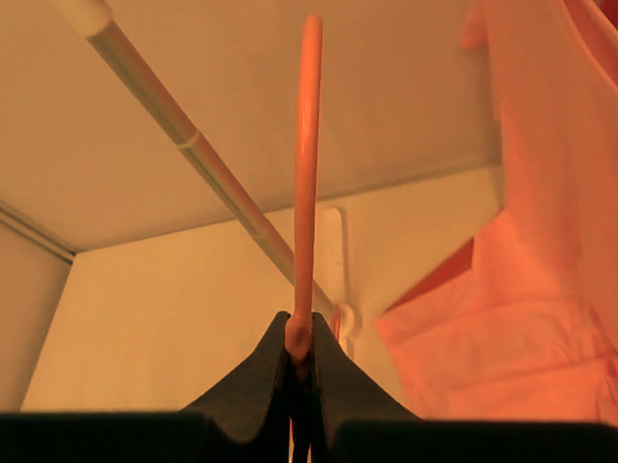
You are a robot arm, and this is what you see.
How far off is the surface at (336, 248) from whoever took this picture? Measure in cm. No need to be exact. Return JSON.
{"estimate_cm": 73}
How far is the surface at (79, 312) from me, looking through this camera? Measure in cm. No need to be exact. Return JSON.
{"estimate_cm": 94}
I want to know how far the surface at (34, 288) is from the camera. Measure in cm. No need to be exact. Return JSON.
{"estimate_cm": 97}
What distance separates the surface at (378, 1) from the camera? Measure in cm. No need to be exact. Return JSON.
{"estimate_cm": 53}
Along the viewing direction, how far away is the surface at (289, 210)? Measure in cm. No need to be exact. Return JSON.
{"estimate_cm": 84}
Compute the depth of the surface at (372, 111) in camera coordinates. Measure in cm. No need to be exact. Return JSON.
{"estimate_cm": 66}
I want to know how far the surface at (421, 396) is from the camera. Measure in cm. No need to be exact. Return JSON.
{"estimate_cm": 58}
